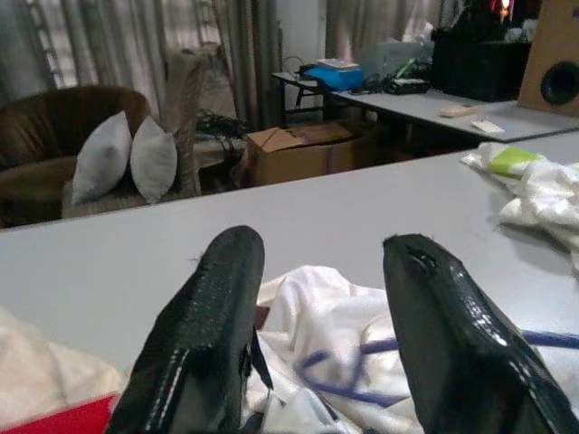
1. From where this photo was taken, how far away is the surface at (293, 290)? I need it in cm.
~33.5 centimetres.
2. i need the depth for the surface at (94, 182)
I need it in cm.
~119.6 centimetres.
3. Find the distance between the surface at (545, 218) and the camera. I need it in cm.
~44.8 centimetres.
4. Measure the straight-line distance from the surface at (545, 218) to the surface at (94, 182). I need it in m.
~1.216 metres.
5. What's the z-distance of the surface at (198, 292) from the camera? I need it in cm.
~6.8 centimetres.
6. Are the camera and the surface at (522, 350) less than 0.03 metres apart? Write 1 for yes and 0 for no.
0
